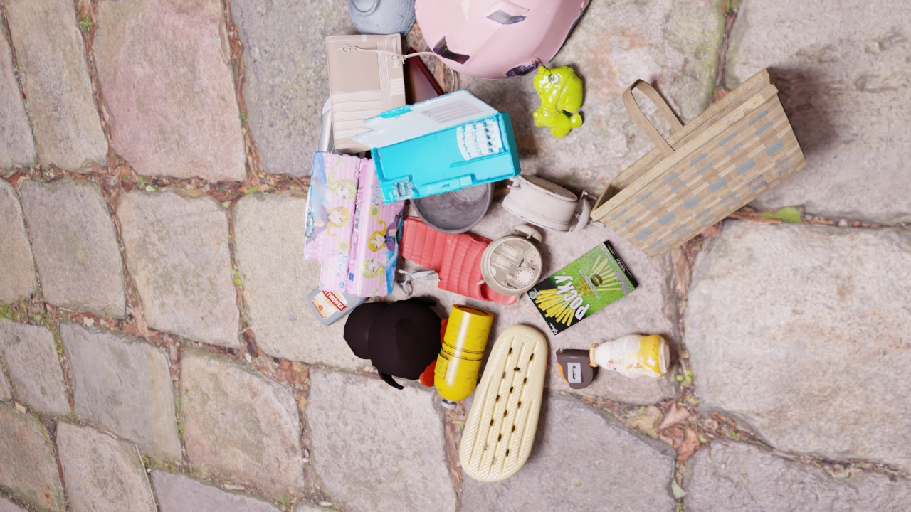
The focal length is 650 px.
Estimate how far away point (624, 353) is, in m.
0.909
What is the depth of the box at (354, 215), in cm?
105.3
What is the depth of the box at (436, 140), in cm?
93.1
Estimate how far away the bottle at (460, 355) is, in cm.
105.9
